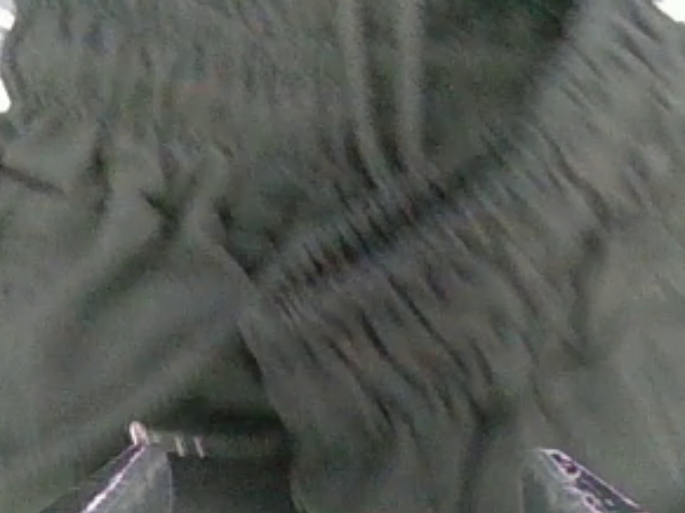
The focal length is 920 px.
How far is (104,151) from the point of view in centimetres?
17.7

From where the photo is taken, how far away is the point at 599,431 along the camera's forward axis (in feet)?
0.524

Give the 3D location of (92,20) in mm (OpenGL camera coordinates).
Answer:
(-48, 45, -185)

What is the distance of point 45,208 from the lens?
169 mm

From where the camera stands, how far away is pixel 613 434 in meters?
0.159

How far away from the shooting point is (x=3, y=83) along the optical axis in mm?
189

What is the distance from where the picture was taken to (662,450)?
15.9cm

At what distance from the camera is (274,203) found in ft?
0.599

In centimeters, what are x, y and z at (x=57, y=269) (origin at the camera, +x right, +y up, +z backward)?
(-5.0, -0.3, -16.4)

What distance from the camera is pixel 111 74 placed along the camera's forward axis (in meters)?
0.180

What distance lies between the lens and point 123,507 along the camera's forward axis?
109mm
